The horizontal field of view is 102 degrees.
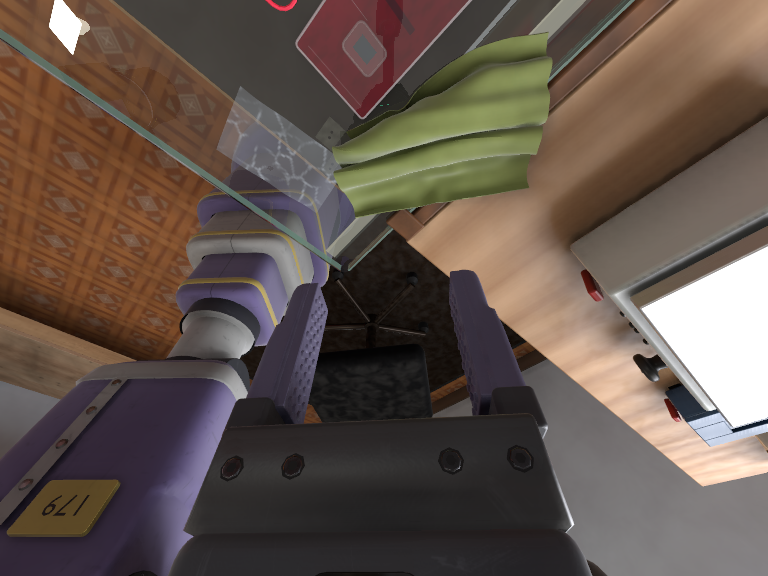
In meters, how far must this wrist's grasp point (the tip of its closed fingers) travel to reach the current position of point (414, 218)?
0.100

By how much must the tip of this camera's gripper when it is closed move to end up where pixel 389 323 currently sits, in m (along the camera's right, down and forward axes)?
(0.028, 0.183, 1.478)

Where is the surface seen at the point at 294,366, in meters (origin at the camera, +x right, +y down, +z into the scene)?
(-0.028, 0.024, 0.095)

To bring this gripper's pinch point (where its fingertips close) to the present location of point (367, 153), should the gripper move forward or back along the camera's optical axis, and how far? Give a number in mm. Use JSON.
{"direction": "forward", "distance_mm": 41}

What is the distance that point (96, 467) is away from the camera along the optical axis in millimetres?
282

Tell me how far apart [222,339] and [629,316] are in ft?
1.610

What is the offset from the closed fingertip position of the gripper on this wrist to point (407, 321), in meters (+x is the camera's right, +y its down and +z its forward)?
(0.121, 0.172, 1.466)

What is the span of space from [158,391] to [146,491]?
114mm

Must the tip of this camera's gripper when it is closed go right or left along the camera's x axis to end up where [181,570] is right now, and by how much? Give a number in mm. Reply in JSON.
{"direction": "left", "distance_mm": 34}

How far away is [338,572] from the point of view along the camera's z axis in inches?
1.89

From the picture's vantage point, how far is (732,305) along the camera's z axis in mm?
165

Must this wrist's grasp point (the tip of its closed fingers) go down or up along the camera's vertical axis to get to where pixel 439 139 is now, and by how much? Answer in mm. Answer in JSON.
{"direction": "up", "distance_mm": 84}

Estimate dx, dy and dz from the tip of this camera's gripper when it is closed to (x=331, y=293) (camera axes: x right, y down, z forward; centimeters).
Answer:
(-25.2, 2.5, 135.0)

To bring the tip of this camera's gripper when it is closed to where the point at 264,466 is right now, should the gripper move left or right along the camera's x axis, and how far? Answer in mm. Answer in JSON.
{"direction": "left", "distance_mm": 25}

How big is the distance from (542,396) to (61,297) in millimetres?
2453

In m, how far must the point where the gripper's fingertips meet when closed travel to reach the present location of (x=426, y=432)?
0.072

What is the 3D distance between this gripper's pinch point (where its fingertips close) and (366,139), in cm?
9.0

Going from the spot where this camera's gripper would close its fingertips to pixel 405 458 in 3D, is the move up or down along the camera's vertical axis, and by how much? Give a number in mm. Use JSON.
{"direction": "down", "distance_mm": 32}

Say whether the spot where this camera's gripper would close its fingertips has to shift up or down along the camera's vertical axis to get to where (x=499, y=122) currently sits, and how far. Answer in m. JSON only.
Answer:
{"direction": "up", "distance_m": 0.088}

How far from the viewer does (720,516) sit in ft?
3.161
